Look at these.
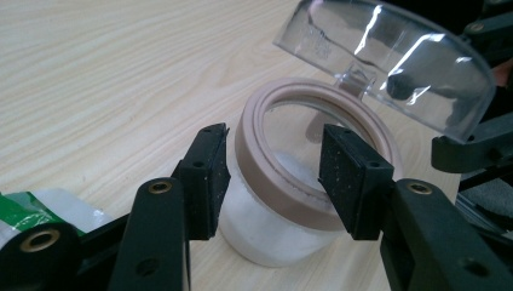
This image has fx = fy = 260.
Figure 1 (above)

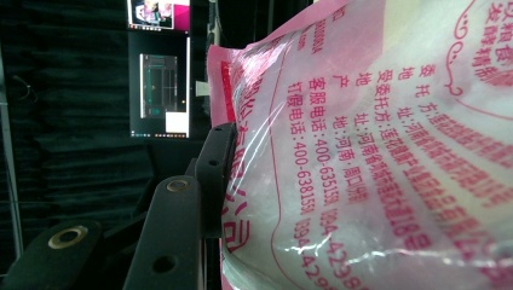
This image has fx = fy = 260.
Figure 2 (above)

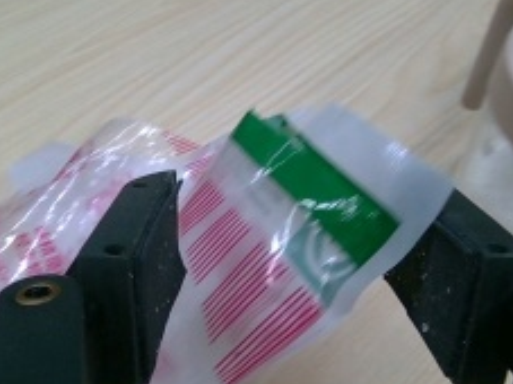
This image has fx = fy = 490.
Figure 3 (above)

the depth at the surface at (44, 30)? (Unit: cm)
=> around 33.7 cm
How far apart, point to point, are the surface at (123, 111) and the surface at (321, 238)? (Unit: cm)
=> around 21.3 cm
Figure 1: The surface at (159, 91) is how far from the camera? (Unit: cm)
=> around 23.5 cm
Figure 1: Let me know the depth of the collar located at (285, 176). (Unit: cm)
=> around 11.0 cm
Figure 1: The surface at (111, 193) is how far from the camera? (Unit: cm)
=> around 17.4 cm
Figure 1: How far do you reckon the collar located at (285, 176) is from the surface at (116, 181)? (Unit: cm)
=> around 12.8 cm
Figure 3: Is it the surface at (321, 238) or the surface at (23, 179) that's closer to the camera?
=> the surface at (321, 238)
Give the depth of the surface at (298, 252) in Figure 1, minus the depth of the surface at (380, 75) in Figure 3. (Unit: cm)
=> -13.6 cm
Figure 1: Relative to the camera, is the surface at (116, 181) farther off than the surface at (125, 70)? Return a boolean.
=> false
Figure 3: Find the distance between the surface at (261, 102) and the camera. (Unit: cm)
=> around 27.4 cm
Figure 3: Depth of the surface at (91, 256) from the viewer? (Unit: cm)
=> around 7.4 cm
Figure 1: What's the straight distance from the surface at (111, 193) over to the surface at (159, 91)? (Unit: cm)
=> around 10.2 cm
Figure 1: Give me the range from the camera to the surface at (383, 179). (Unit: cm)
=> around 7.6 cm
